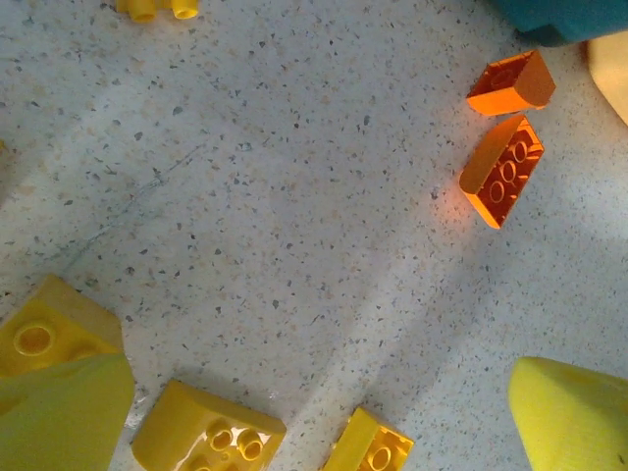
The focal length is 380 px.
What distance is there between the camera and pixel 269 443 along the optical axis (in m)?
0.169

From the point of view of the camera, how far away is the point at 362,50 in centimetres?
19.5

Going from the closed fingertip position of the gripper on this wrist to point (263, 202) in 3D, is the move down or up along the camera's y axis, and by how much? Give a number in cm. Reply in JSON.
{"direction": "up", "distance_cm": 4.9}

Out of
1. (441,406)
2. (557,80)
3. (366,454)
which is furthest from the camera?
(557,80)

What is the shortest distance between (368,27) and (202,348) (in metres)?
0.177

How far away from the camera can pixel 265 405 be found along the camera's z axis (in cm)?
18.8

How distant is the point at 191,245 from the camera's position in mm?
164

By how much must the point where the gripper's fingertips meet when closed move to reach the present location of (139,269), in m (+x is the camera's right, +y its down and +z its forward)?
(-0.072, -0.020, 0.061)

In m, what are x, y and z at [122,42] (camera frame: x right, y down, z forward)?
(-0.073, -0.073, 0.143)

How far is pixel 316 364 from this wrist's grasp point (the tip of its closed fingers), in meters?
0.112

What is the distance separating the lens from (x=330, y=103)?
0.189 m

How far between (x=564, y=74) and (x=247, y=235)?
26.9 cm

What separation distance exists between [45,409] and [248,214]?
0.117 m

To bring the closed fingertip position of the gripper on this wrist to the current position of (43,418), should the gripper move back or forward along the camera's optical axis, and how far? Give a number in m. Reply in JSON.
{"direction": "back", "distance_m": 0.028}

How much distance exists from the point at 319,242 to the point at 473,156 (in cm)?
11.7

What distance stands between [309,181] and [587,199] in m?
0.260

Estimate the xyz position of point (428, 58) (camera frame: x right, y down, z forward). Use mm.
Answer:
(65, -101, 216)

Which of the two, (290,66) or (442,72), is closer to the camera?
(290,66)

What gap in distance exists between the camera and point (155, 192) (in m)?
0.154

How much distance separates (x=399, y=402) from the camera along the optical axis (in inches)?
9.15

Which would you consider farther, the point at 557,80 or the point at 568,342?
the point at 568,342

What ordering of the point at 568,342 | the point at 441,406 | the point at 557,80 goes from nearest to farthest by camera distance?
the point at 441,406
the point at 557,80
the point at 568,342

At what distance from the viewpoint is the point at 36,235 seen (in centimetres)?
13.6

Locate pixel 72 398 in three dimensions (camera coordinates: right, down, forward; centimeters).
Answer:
(-4.7, 3.2, 7.3)

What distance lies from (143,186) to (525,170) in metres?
0.217

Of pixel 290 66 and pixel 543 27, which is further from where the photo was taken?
pixel 543 27

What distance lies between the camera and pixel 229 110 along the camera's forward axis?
6.50 inches
